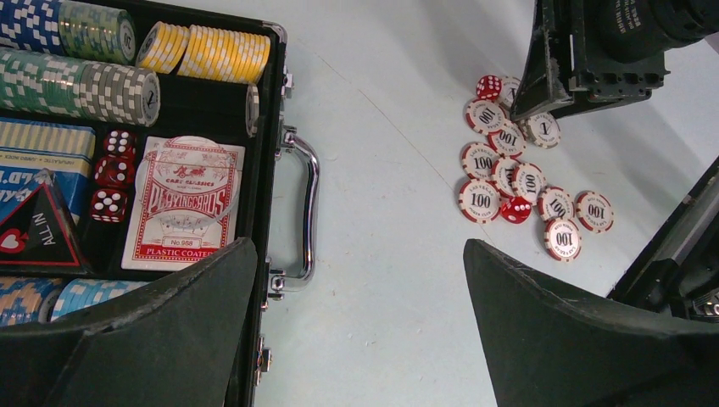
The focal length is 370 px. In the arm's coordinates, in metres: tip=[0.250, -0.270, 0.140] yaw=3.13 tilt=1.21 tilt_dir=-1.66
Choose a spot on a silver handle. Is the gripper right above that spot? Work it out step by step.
Silver handle: at (286, 281)
Going straight down, the gripper lands at: (320, 282)
Error right in the picture ~ -0.025 m
Error up in the picture ~ -0.001 m
Picture right, in the arm's axes = (cos(yaw), sin(yaw)) = (cos(3.13), sin(3.13)) = (-1.000, 0.012)
Picture up, in the arm's axes = (-sin(yaw), cos(yaw)) = (-0.012, -1.000)
Move = error right * picture right + error up * picture up = -0.025 * (-1.000, 0.012) + (-0.001) * (-0.012, -1.000) = (0.025, 0.001) m
Goal = tip + move = (0.250, -0.270) + (0.025, 0.001) = (0.275, -0.269) m
Length of the move = sqrt(0.025**2 + 0.001**2) = 0.025 m
Lined up (within 0.02 m)? 0.025 >= 0.02, so no
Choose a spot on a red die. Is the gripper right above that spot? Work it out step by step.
Red die: at (108, 203)
Going straight down, the gripper lands at: (320, 282)
Error right in the picture ~ -0.139 m
Error up in the picture ~ 0.043 m
Picture right, in the arm's axes = (cos(yaw), sin(yaw)) = (cos(3.13), sin(3.13)) = (-1.000, 0.012)
Picture up, in the arm's axes = (-sin(yaw), cos(yaw)) = (-0.012, -1.000)
Move = error right * picture right + error up * picture up = -0.139 * (-1.000, 0.012) + 0.043 * (-0.012, -1.000) = (0.138, -0.045) m
Goal = tip + move = (0.250, -0.270) + (0.138, -0.045) = (0.388, -0.315) m
Length of the move = sqrt(0.138**2 + (-0.045)**2) = 0.145 m
Lined up (within 0.02 m)? 0.145 >= 0.02, so no
